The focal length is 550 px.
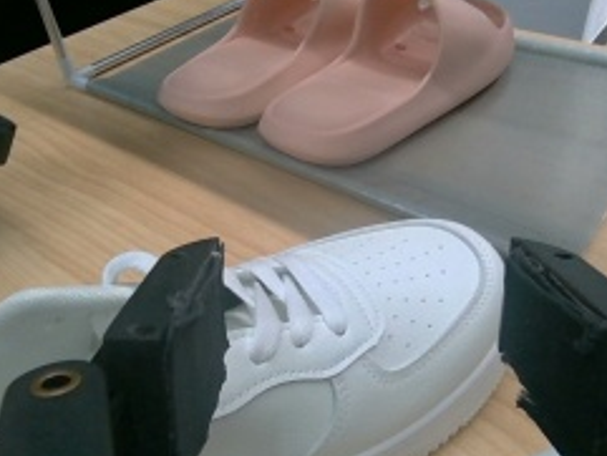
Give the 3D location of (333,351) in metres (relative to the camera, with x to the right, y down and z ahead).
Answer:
(0.010, 0.040, 0.177)

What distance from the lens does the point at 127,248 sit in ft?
1.089

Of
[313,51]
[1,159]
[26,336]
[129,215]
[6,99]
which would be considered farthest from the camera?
[6,99]

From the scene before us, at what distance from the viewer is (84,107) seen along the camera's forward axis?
476 mm

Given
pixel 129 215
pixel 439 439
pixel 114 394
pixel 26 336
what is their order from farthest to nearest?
pixel 129 215
pixel 439 439
pixel 26 336
pixel 114 394

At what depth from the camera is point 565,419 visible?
0.080 m

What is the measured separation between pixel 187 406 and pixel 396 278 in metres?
0.144

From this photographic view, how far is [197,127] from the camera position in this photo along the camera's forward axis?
0.417 m

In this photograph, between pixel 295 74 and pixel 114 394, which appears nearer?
pixel 114 394

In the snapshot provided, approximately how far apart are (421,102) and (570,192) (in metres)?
0.114

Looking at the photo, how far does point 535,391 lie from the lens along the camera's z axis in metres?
0.088

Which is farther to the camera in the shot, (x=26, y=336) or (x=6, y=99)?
(x=6, y=99)

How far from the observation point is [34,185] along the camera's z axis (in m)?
0.393

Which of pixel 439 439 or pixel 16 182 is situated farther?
pixel 16 182

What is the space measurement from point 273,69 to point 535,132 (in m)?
0.198

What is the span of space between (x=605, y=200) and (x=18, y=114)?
0.458 m

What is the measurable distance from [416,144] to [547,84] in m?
0.133

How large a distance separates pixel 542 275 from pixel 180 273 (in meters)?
0.059

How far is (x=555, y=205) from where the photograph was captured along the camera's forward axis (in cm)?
32.0

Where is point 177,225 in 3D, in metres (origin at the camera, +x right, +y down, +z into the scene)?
(-0.078, -0.001, 0.344)

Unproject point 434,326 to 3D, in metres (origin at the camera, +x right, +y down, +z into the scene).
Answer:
(0.048, 0.036, 0.198)

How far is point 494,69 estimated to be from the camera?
42.2 cm

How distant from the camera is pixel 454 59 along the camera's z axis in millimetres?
387
